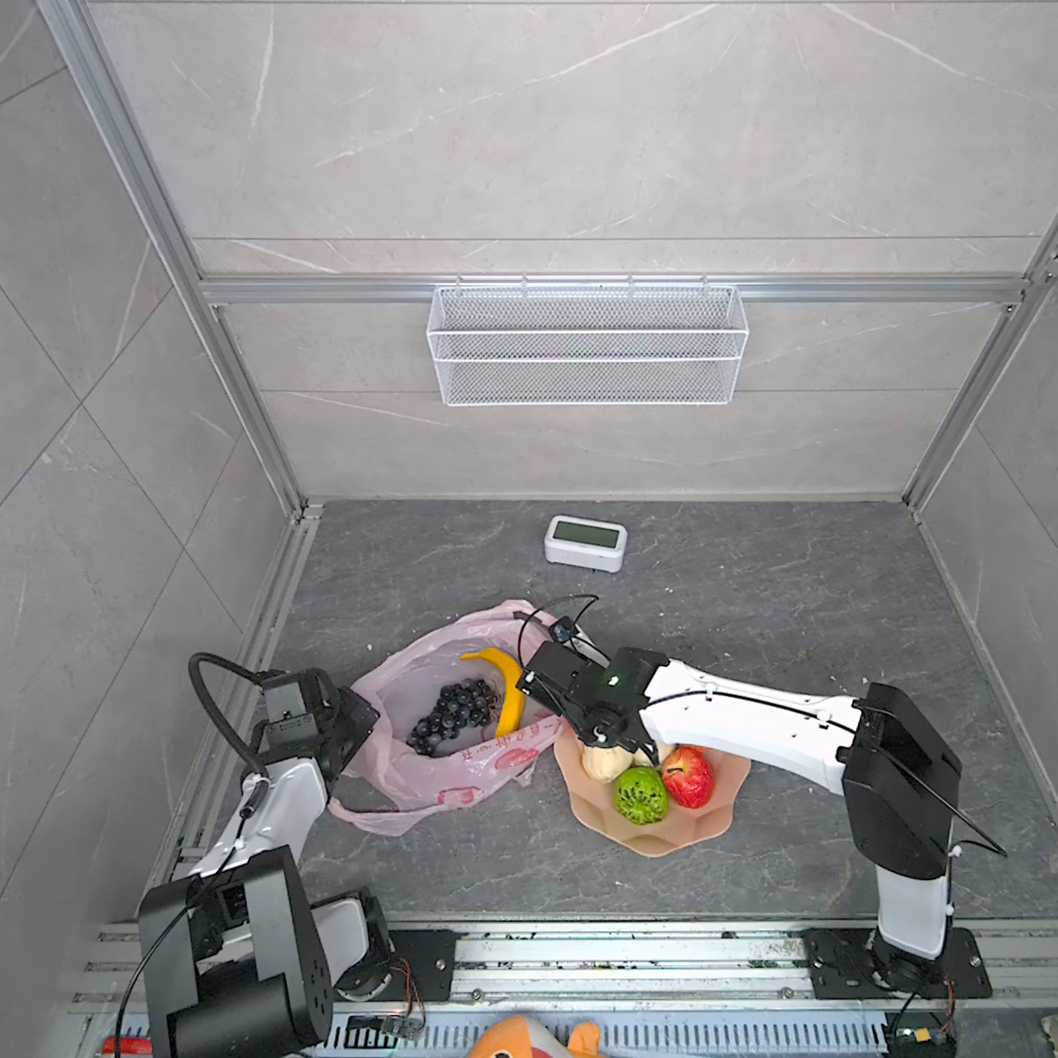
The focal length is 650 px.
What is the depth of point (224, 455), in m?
1.056
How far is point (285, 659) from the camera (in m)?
1.014
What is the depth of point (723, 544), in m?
1.165
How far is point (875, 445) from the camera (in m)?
1.187
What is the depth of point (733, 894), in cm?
80.0
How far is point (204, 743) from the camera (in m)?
0.977
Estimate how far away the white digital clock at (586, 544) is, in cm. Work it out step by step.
Real size ≈ 14.7 cm
Endpoints: (544, 538), (629, 549)
Size in the image = sqrt((629 - 544)^2 + (549 - 538)^2) = 86 px
Distance from the camera = focal length * real size / size in the image = 650 * 14.7 / 86 = 111.1 cm
